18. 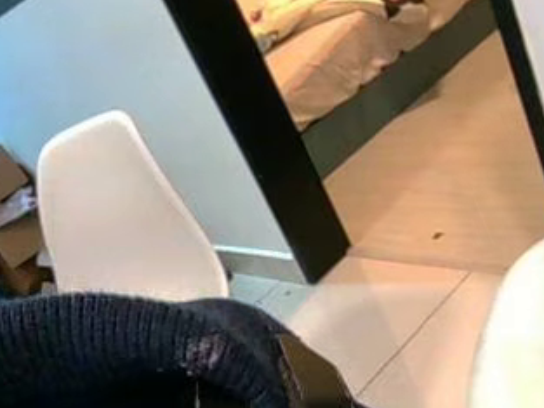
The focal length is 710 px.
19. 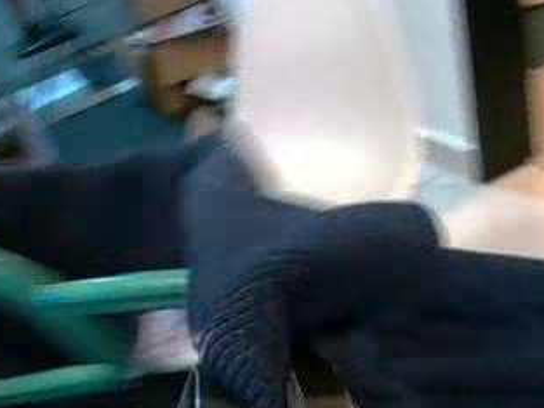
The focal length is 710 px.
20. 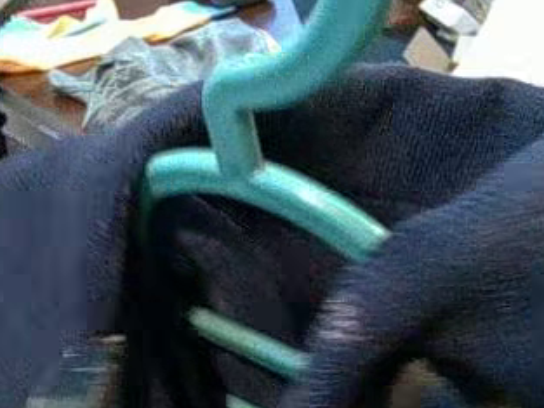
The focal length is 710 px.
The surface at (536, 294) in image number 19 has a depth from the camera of 10.8 cm.
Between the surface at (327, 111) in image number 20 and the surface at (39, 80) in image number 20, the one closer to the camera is the surface at (327, 111) in image number 20.
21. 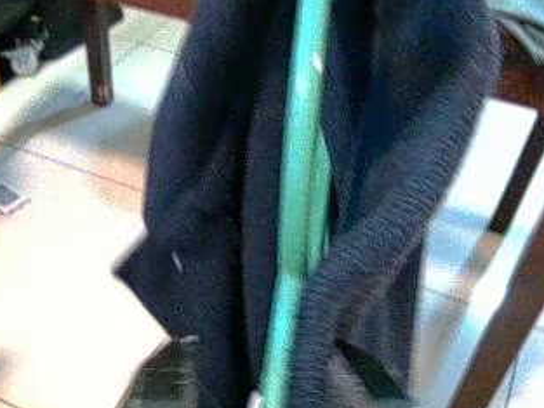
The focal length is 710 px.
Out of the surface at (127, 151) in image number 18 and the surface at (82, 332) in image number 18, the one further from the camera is the surface at (127, 151) in image number 18.
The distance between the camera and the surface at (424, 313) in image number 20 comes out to 8.3 cm.
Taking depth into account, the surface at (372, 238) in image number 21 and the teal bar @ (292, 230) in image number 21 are 1.3 cm apart.
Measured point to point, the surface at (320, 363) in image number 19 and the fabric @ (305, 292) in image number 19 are 0.9 cm apart.
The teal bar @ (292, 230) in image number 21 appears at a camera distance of 10.8 cm.
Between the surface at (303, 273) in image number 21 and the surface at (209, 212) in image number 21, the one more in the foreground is the surface at (303, 273) in image number 21.
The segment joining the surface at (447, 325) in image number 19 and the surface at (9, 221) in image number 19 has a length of 7.3 cm.
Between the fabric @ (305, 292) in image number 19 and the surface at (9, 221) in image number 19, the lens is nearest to the fabric @ (305, 292) in image number 19.
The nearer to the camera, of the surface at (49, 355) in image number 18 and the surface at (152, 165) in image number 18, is the surface at (49, 355) in image number 18.
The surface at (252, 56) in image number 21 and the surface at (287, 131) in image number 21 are 1.7 cm apart.
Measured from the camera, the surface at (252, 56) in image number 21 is 12.2 cm away.
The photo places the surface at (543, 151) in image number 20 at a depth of 9.3 cm.
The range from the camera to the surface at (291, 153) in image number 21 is 11.0 cm.
